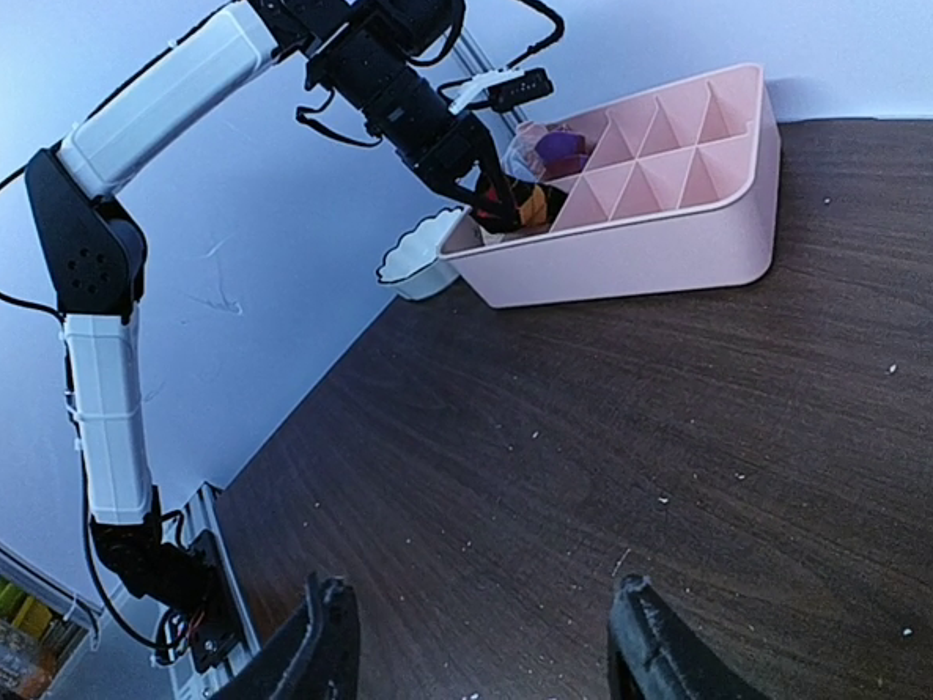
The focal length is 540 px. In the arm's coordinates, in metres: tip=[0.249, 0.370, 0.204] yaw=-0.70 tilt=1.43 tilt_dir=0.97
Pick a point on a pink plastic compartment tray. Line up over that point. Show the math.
Pink plastic compartment tray: at (633, 224)
Spot straight below the gripper: below the image
Error right in the image: about 0.067 m
Error up in the image: about 0.292 m
Image right, in the arm's axes = (cos(yaw), sin(yaw)) = (cos(-0.70), sin(-0.70)) = (0.765, -0.644)
Image up, in the arm's axes = (-sin(yaw), cos(yaw)) = (0.644, 0.765)
Move = error right * image right + error up * image up = 0.067 * (0.765, -0.644) + 0.292 * (0.644, 0.765) = (0.239, 0.180) m
Goal = tip + move = (0.249, 0.370) + (0.239, 0.180) = (0.488, 0.550) m
Distance to move = sqrt(0.239^2 + 0.180^2) = 0.299 m
Lined up already (within 0.02 m)? 0.299 >= 0.02, so no
